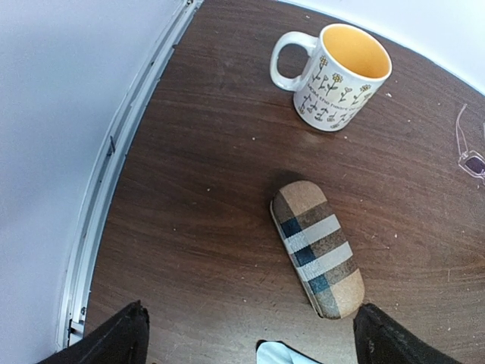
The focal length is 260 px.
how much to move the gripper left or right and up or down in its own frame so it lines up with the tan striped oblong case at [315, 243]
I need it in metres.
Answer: right 0.065 metres, then down 0.067 metres
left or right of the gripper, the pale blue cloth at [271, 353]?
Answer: right
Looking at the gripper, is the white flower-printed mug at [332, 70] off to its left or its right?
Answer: right
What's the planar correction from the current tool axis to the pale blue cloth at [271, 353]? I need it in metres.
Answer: right 0.023 metres, then down 0.179 metres
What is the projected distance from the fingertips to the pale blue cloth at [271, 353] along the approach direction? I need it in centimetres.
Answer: 8.5 centimetres
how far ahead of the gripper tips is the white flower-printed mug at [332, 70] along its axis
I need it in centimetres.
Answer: 19.5 centimetres
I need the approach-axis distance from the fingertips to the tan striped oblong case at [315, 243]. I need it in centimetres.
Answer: 14.5 centimetres
